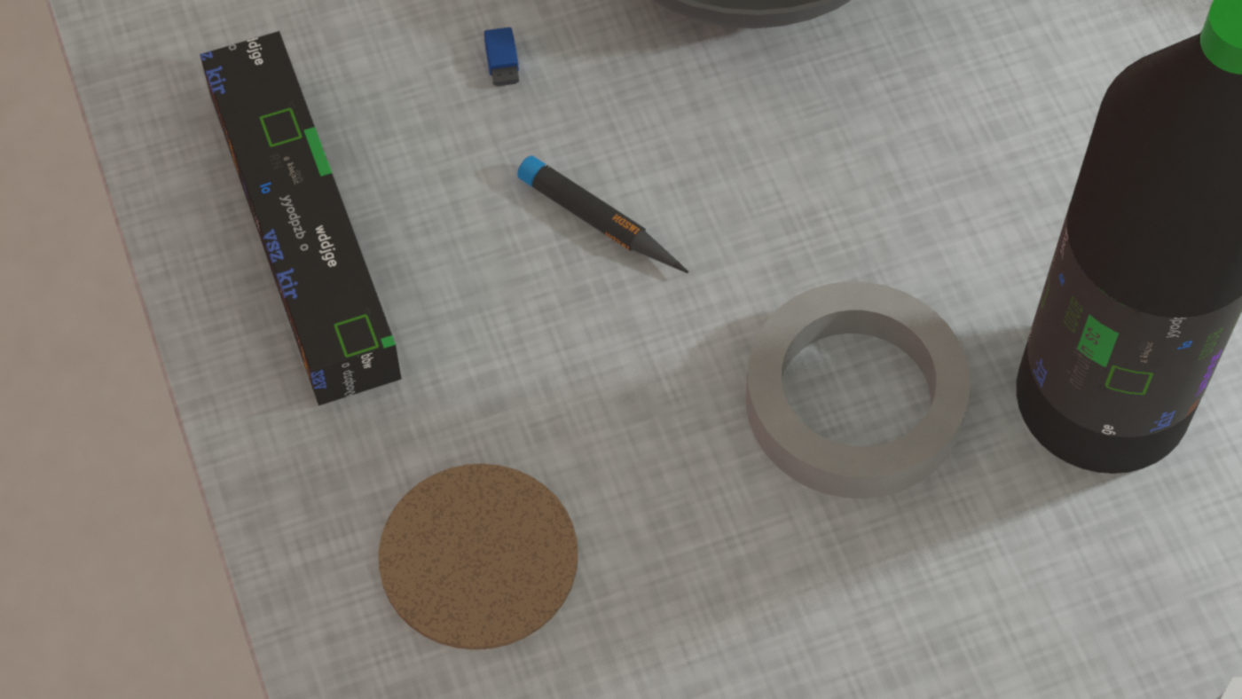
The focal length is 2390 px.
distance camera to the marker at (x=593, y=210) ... 4.0 ft
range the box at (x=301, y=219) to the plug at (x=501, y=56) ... 0.5 ft
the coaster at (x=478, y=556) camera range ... 3.8 ft
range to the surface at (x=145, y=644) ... 6.8 ft
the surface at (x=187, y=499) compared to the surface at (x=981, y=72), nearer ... the surface at (x=981, y=72)
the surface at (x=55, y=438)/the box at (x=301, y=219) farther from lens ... the surface at (x=55, y=438)
